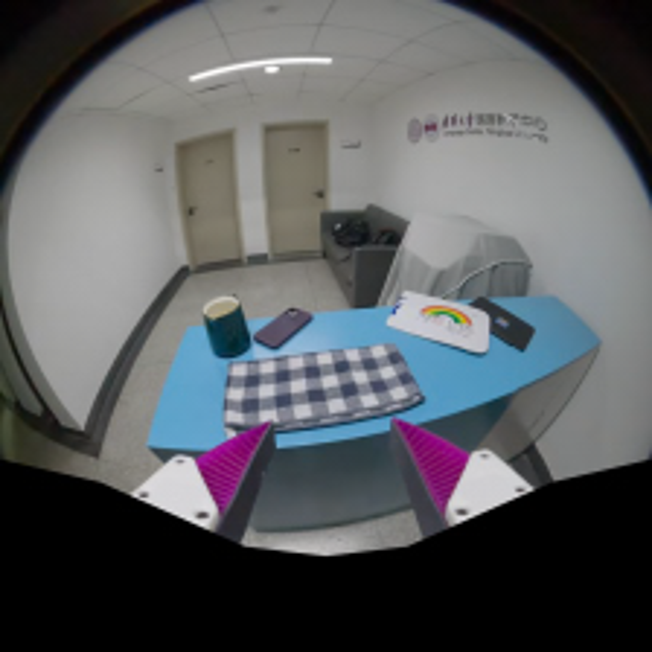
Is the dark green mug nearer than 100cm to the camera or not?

Yep

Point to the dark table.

I can't see the dark table here.

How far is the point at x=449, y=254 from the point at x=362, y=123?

319.4cm

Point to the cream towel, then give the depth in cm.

I can't tell, because I don't see any cream towel.

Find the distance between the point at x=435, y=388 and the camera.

48.6cm

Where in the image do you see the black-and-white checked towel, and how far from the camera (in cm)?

x=318, y=379, 49.8cm

